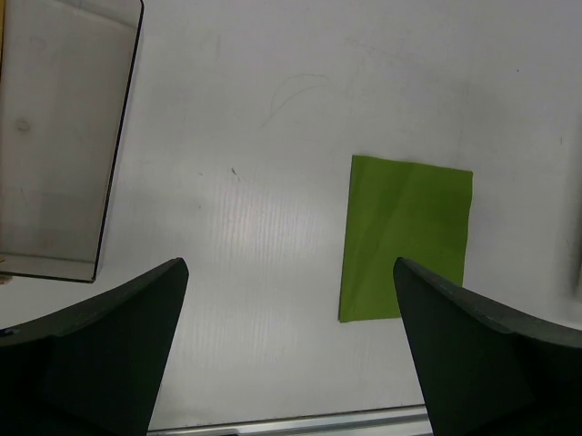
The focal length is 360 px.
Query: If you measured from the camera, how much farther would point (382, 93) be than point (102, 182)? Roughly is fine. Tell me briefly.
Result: I'd say 10 cm.
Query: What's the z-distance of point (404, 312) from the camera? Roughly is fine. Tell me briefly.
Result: Maybe 14 cm.
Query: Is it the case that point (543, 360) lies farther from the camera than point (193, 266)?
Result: no
